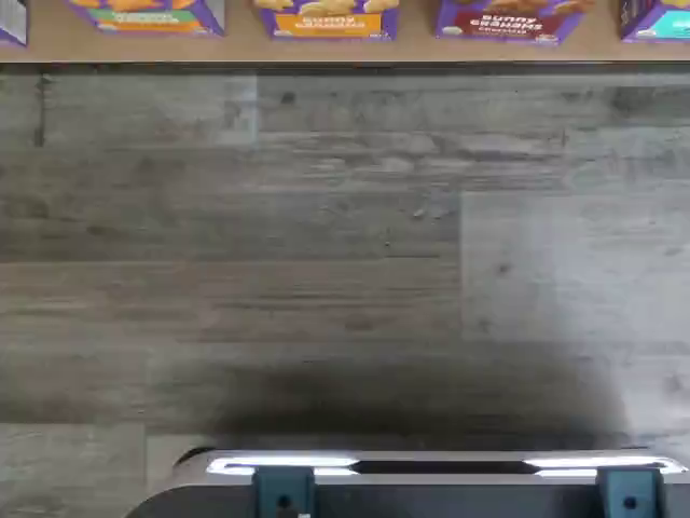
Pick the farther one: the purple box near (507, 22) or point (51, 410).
Point (51, 410) is further.
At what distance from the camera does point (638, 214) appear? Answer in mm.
About 784 mm from the camera.
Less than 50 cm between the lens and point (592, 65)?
no
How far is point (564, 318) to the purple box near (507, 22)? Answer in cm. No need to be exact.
Somewhere around 35 cm.
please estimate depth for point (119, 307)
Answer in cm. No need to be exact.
Depth: 80 cm.
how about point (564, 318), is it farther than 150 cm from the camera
no
